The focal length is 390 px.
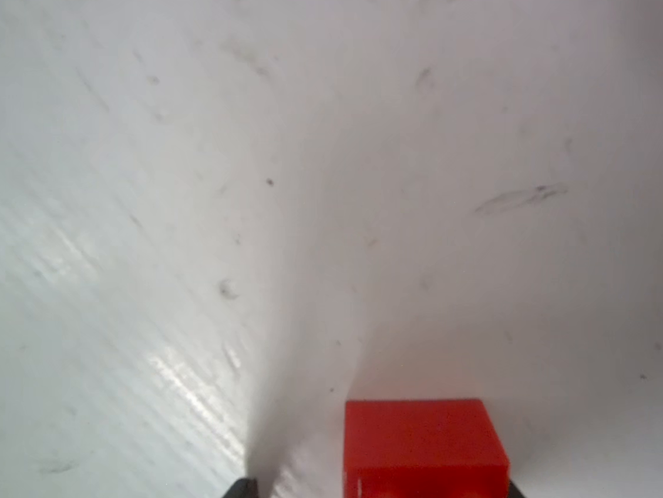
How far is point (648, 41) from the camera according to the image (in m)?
0.067

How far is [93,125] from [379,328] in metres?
0.065

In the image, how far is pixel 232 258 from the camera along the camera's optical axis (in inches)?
3.25

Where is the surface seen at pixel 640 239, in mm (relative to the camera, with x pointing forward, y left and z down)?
(76, -64, -2)

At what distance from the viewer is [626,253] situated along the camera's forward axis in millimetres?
77

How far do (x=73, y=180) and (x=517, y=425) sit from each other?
10.6cm

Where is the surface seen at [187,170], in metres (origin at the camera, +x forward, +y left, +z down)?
(0.079, 0.026, -0.013)

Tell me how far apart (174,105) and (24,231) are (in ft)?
0.125

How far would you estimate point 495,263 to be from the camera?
7.9 centimetres

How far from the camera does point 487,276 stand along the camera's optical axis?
8.0 centimetres

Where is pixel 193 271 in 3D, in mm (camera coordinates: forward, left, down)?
(84, 27, 5)

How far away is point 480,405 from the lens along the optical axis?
0.282 feet

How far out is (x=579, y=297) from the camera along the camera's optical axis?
0.263ft

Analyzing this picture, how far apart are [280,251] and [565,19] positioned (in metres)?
0.065

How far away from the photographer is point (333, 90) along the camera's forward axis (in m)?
0.073

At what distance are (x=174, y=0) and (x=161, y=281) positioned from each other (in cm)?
4.8

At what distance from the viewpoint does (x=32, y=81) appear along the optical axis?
76 millimetres

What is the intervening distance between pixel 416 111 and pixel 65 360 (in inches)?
3.44
